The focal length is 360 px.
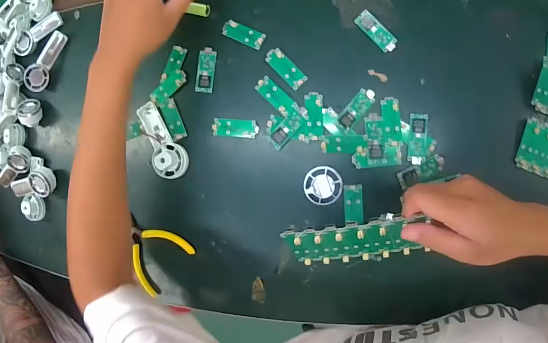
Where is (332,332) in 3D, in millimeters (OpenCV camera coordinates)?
(65, 182, 377)

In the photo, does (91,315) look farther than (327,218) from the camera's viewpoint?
No

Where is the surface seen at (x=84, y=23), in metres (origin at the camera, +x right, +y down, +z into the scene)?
(-0.274, -0.205, 0.440)

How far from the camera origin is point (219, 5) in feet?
1.29

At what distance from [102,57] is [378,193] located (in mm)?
306

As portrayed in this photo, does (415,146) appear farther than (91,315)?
Yes

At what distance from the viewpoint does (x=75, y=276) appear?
317mm

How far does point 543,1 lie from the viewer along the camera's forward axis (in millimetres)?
306

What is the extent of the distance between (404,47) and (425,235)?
20.1 cm

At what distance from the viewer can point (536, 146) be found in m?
0.32

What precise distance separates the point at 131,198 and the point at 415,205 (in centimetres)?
33.5

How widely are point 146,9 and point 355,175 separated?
0.876ft

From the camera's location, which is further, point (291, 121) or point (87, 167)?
point (291, 121)

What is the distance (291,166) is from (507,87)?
253mm

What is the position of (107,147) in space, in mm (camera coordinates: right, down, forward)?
(-152, -19, 308)

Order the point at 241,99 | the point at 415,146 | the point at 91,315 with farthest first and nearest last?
the point at 241,99, the point at 415,146, the point at 91,315

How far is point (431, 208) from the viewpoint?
0.25 metres

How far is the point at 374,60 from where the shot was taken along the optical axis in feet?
1.18

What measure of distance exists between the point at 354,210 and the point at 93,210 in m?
0.26

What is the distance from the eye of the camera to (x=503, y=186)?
33.6 cm

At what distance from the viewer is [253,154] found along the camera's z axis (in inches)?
15.36

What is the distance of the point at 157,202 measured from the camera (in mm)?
421

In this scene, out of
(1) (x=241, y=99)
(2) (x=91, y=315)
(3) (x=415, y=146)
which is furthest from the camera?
(1) (x=241, y=99)
